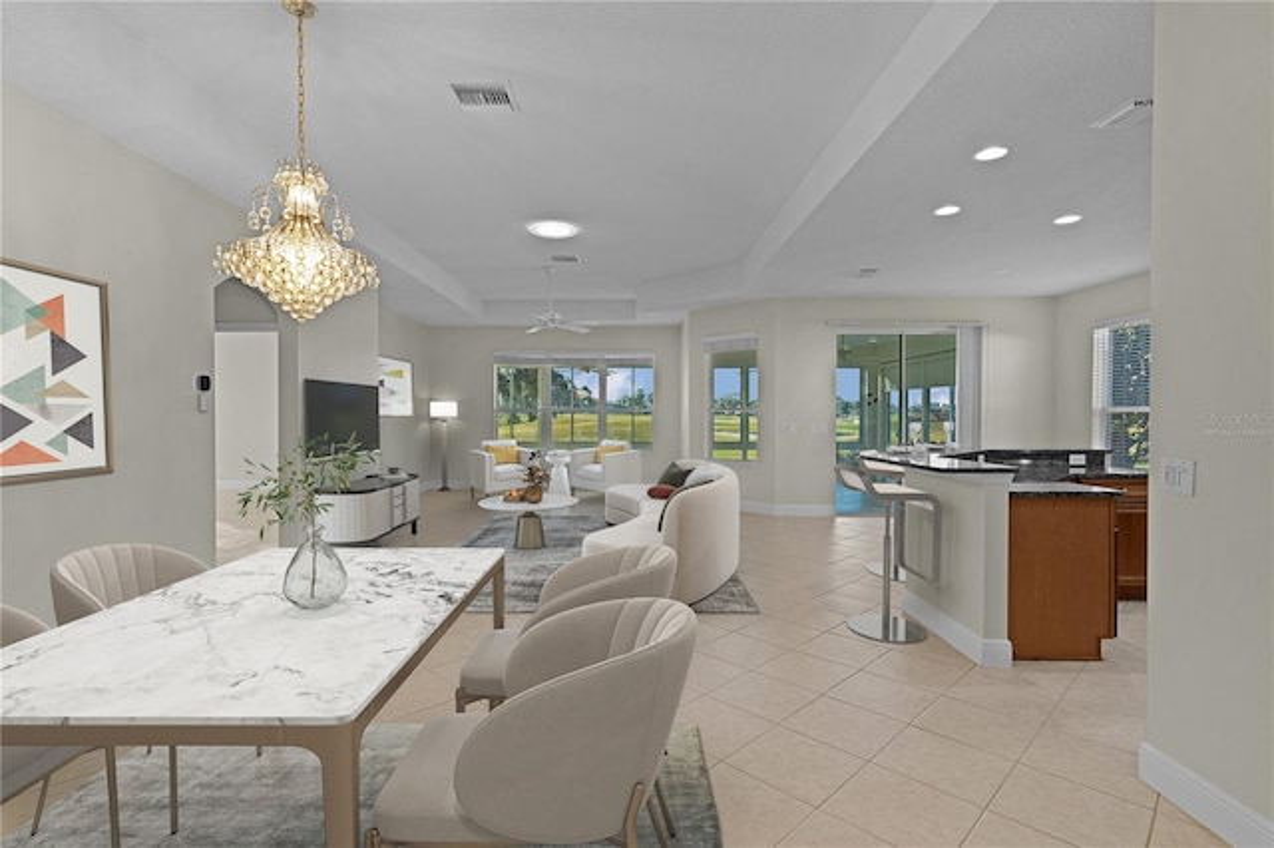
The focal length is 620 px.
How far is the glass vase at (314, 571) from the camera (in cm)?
167.0
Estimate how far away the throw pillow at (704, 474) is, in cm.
476.2
